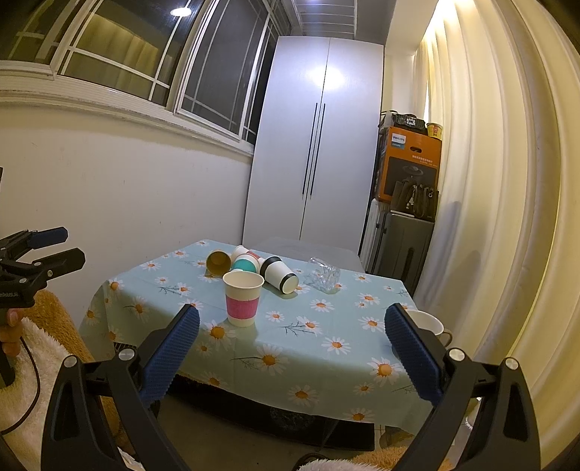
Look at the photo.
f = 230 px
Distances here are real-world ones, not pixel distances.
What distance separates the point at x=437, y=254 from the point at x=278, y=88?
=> 1.789 m
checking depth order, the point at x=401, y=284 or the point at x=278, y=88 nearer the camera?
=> the point at x=401, y=284
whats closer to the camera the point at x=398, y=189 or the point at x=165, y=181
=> the point at x=165, y=181
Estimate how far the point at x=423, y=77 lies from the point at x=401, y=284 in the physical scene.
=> 1.957 m
